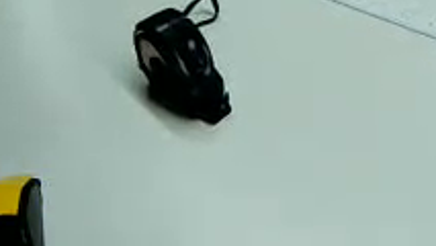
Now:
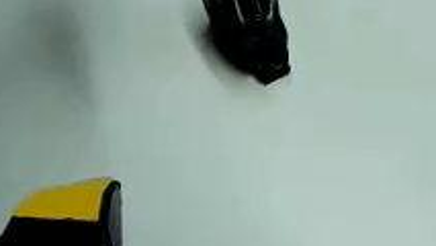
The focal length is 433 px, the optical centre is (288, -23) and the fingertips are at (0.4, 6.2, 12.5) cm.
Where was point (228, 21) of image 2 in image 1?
[173, 77]
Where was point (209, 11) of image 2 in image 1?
[148, 72]
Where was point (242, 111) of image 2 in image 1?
[193, 154]
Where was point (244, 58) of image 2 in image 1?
[190, 106]
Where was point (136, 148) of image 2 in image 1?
[100, 203]
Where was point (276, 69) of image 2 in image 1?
[221, 110]
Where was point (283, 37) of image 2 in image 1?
[220, 84]
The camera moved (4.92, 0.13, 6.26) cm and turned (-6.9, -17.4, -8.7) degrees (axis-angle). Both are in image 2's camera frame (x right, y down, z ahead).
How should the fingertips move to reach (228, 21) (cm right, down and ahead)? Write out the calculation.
In image 1: (173, 77)
Lens distortion: too large to triangulate
Depth ≈ 32.4 cm
Right of the camera = (x − centre x) × depth / focal length = (228 − 288) × 32.4 / 433 = -4.5 cm
Down from the camera = (y − centre y) × depth / focal length = (21 − (-23)) × 32.4 / 433 = 3.3 cm
From the fingertips = (right, down, depth) − fingertips = (-4.5, 3.3, 32.4) − (0.4, 6.2, 12.5) = (-4.9, -2.9, 19.9) cm
Between the fingers? no
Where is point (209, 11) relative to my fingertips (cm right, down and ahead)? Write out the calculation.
In image 1: (148, 72)
Lens distortion: too large to triangulate
Depth ≈ 36.5 cm
Right of the camera = (x − centre x) × depth / focal length = (209 − 288) × 36.5 / 433 = -6.7 cm
Down from the camera = (y − centre y) × depth / focal length = (11 − (-23)) × 36.5 / 433 = 2.9 cm
From the fingertips = (right, down, depth) − fingertips = (-6.7, 2.9, 36.5) − (0.4, 6.2, 12.5) = (-7.1, -3.3, 24.0) cm
Between the fingers? no
